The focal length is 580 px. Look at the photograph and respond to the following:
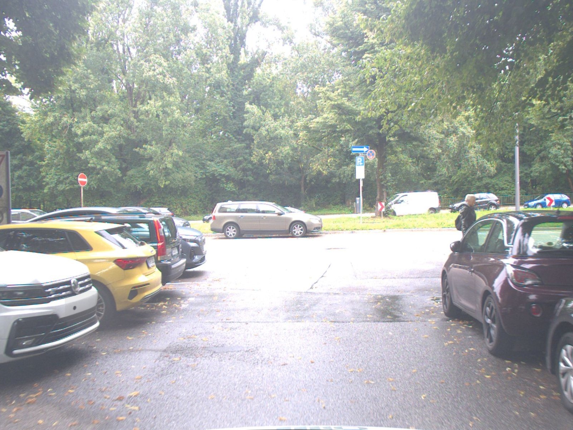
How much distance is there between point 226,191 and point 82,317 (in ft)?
188

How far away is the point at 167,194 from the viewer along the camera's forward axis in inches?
2367

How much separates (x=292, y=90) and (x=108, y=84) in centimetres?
1854

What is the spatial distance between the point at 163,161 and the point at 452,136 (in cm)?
2871

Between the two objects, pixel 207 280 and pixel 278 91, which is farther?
pixel 278 91

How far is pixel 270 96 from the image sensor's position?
204ft

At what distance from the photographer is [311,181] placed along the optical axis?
64.9 m

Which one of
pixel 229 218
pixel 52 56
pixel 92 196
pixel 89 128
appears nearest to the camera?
pixel 52 56

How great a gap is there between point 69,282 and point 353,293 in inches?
229

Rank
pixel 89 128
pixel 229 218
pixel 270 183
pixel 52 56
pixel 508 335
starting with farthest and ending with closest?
pixel 270 183
pixel 89 128
pixel 229 218
pixel 52 56
pixel 508 335

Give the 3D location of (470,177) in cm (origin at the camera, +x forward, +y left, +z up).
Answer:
(6680, -2134, 416)

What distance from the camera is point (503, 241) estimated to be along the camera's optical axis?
609cm

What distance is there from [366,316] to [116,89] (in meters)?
64.1

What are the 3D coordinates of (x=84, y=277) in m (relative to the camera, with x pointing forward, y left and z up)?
(6.47, 2.25, -0.66)

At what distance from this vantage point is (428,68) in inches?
388

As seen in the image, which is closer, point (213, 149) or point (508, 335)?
point (508, 335)

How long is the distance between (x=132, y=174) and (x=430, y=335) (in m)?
53.7

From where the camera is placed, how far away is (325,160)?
59.2 meters

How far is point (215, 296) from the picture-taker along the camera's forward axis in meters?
10.4

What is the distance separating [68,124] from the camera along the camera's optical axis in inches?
2136

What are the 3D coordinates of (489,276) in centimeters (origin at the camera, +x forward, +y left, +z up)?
(589, -208, -60)

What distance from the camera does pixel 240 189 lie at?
6556 centimetres
